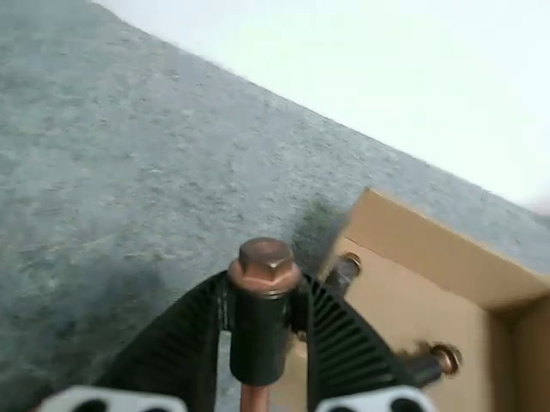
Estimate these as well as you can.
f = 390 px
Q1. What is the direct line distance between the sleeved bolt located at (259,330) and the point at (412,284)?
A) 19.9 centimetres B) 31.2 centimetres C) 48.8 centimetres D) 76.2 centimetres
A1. A)

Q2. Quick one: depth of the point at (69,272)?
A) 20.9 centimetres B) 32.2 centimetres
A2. A)

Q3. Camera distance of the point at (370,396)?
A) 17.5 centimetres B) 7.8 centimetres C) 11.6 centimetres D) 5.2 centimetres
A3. B)

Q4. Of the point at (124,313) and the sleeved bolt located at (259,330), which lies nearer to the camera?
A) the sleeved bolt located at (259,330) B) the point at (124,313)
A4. A)

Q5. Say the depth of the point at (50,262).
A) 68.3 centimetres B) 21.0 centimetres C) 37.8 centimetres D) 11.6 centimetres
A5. B)

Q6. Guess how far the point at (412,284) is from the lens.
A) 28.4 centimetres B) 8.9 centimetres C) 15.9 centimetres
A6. A)

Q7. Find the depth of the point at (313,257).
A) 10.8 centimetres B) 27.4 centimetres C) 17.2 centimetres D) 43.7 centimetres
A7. B)

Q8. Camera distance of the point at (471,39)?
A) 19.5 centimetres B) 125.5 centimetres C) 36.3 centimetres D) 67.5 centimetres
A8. C)

